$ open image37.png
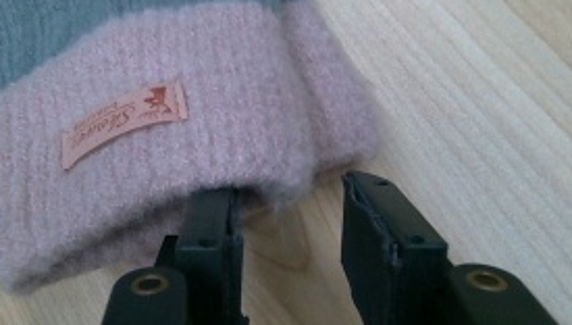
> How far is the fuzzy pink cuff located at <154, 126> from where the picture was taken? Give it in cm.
Around 10.8cm.
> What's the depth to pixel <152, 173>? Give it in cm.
Approximately 10.4cm.
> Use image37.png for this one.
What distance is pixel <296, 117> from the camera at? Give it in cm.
Estimated at 11.5cm.
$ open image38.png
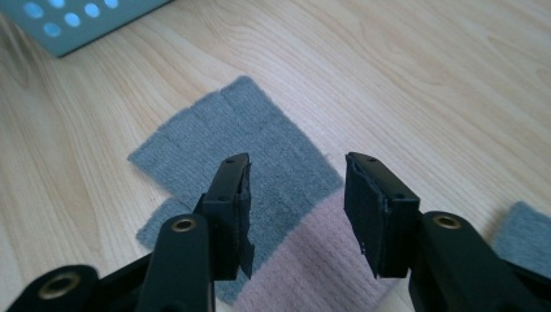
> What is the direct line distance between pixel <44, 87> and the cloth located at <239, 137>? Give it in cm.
Somewhere around 15.3cm.
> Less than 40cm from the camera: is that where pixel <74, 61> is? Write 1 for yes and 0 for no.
1
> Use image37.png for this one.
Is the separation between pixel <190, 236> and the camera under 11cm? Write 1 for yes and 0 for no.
1
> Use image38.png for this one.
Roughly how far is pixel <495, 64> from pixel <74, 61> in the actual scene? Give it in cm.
Estimated: 31.0cm.
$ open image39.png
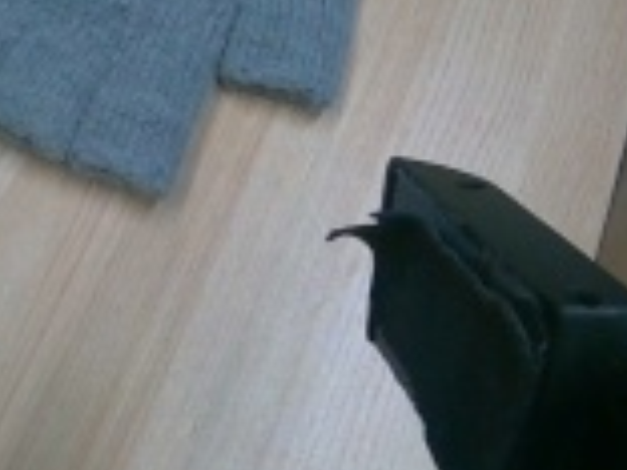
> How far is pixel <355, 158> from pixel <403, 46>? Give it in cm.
My estimate is 3.5cm.
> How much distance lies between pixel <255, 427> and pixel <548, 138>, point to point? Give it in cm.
~10.5cm
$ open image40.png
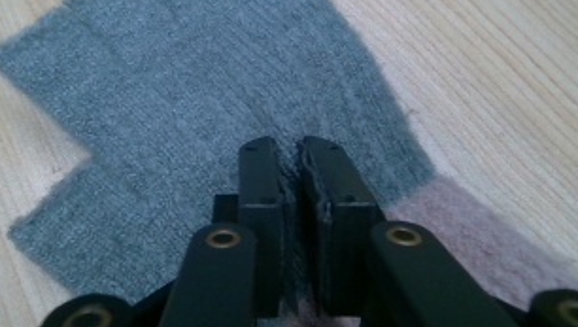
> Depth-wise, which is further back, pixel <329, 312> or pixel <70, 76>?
I'd go with pixel <70, 76>.
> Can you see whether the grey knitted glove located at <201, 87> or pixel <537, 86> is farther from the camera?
Probably pixel <537, 86>.
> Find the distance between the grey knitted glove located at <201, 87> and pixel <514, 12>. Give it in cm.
I get 10.6cm.
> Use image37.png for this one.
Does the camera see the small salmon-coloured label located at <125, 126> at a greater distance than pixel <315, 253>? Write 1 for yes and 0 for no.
0
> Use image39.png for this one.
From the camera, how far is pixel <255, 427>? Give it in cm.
Close to 18.8cm.
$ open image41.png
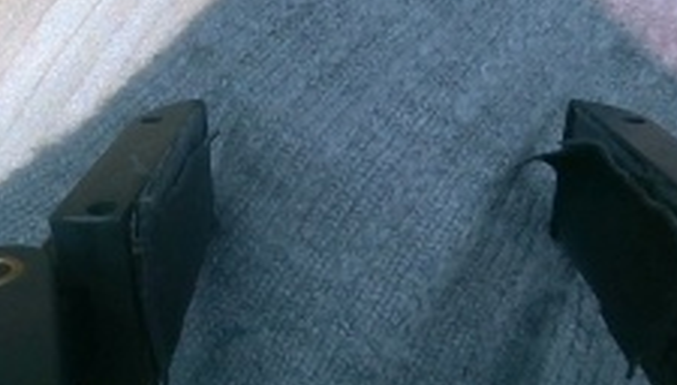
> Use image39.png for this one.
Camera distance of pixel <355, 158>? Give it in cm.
Roughly 21.7cm from the viewpoint.
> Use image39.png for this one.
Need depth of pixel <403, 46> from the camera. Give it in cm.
It's about 23.1cm away.
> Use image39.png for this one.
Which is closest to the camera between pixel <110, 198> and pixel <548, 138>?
Pretty sure it's pixel <110, 198>.
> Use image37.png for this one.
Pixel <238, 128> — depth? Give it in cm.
10.8cm.
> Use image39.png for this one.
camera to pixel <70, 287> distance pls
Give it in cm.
The depth is 18.6cm.
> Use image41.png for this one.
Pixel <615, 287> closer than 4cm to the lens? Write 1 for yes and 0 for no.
0
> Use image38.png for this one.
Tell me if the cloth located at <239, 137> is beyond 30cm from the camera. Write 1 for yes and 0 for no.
0
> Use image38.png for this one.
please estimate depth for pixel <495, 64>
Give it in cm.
Its depth is about 19.9cm.
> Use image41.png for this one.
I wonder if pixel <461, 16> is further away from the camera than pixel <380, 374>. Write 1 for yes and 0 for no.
1
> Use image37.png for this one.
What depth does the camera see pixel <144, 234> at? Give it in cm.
About 9.6cm.
